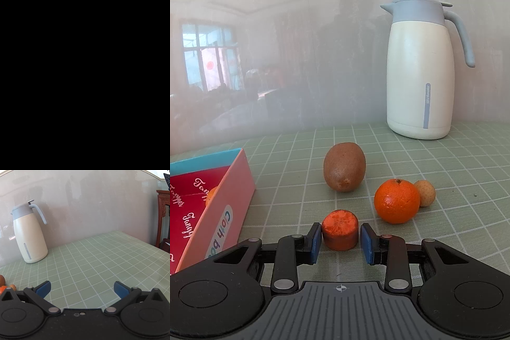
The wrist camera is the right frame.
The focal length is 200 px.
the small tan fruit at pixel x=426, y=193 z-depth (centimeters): 16.9
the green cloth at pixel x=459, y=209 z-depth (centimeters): 17.0
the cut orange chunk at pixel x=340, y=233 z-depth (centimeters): 13.3
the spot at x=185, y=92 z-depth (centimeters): 35.9
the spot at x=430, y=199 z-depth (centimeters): 17.0
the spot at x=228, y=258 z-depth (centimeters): 7.4
